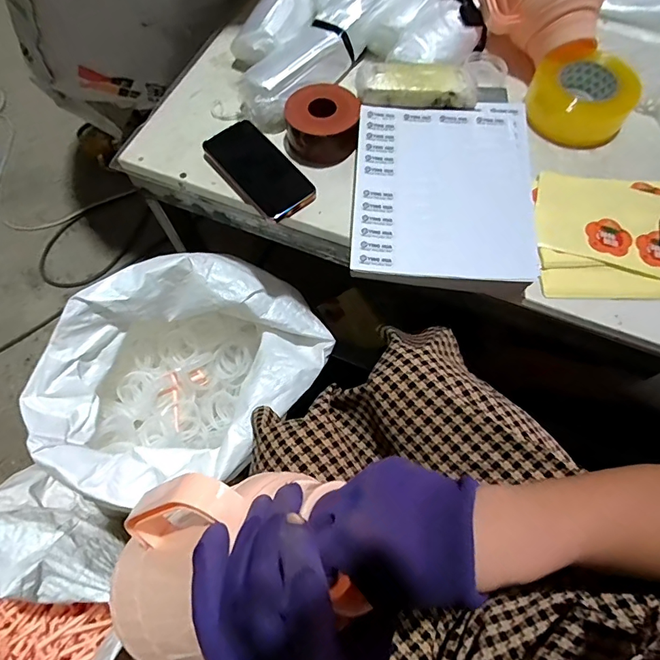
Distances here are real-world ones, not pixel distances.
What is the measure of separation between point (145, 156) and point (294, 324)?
1.023 ft

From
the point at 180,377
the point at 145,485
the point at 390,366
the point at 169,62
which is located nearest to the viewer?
the point at 390,366

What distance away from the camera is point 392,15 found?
2.098 feet

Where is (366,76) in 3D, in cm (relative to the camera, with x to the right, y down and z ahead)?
(4.9, -33.6, 58.8)

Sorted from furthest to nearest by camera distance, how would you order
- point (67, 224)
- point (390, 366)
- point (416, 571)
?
point (67, 224) → point (390, 366) → point (416, 571)

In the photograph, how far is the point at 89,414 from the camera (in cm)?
64.2

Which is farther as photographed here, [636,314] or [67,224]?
[67,224]

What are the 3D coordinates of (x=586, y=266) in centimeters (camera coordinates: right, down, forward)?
(30.4, -7.5, 51.9)

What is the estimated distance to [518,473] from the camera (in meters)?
0.414

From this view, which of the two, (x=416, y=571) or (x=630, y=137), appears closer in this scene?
(x=416, y=571)

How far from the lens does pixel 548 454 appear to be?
41.1cm

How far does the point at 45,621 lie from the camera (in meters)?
0.732

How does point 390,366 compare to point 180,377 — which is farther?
point 180,377

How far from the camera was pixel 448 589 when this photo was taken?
239 mm

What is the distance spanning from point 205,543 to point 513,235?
0.450m

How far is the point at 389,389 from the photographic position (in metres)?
0.460

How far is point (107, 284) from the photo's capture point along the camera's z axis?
2.067ft

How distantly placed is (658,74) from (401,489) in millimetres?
731

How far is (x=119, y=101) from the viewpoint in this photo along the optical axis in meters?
0.961

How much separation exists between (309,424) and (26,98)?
1693 mm

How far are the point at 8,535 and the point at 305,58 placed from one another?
78.3 cm

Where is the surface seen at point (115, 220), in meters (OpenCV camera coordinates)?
(-0.635, -0.323, 1.325)

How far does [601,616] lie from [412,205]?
425 millimetres
